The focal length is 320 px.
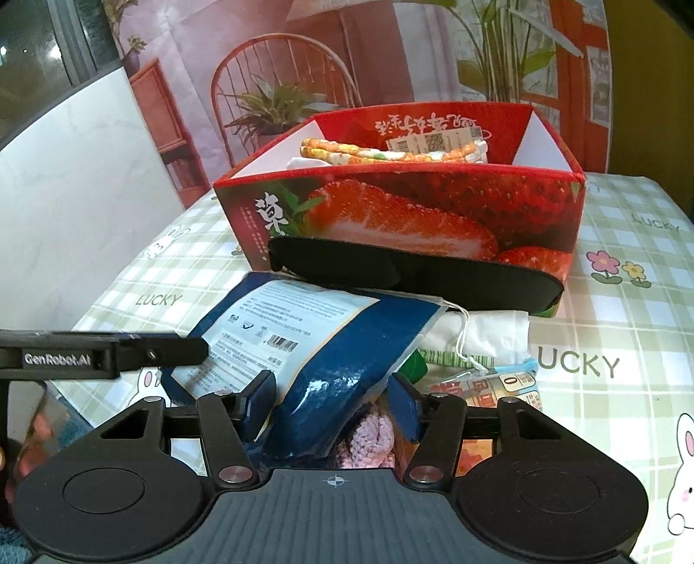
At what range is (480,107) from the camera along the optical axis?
12.44 inches

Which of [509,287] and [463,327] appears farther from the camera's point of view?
[463,327]

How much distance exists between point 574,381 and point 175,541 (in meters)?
0.25

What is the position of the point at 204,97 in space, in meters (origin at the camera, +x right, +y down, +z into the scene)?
(-0.352, -0.561, 0.710)

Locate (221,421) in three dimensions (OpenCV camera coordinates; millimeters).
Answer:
(-29, 31, 77)

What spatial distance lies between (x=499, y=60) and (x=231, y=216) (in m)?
0.53

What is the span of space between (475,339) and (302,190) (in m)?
0.17

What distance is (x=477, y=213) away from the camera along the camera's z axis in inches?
7.83

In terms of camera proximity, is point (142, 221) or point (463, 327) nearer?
point (463, 327)

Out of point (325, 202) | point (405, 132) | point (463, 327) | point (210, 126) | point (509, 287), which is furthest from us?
point (210, 126)

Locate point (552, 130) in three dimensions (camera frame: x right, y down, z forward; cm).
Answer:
(20.6, -16.0, 21.8)

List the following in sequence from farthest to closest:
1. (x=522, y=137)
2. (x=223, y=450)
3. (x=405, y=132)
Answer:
(x=405, y=132) > (x=522, y=137) > (x=223, y=450)

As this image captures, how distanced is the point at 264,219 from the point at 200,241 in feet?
0.88

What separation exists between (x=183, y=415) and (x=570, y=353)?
26.0cm

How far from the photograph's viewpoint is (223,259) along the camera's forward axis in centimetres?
43.6

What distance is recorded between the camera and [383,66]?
50.3 cm

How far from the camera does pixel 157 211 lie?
3.667 feet

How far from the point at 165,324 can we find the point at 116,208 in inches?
38.37

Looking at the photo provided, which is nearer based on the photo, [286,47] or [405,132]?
[405,132]

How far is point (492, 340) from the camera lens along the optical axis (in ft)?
0.65

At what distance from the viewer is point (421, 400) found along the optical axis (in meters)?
0.09

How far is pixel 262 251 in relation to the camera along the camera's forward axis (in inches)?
12.58

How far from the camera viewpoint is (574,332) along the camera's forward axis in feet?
0.70
